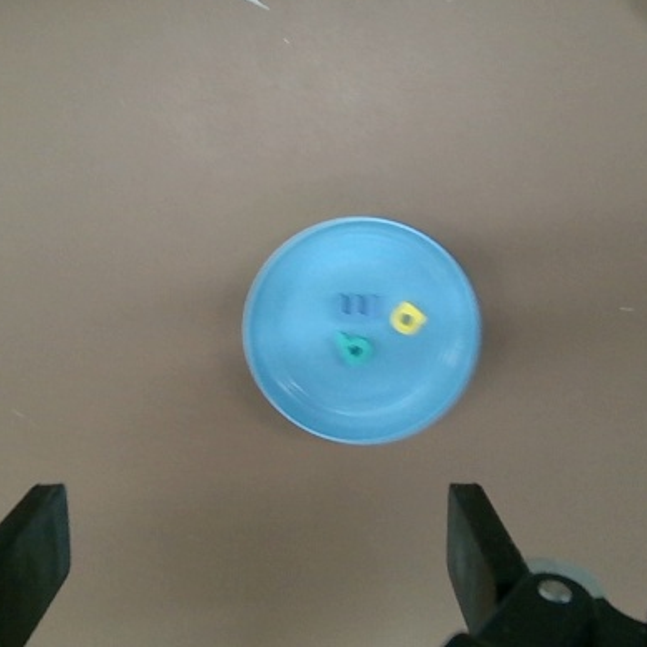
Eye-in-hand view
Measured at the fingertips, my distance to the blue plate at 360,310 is 40.2 centimetres.
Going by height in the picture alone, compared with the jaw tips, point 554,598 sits lower.
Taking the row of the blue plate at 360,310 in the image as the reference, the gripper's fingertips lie below it.
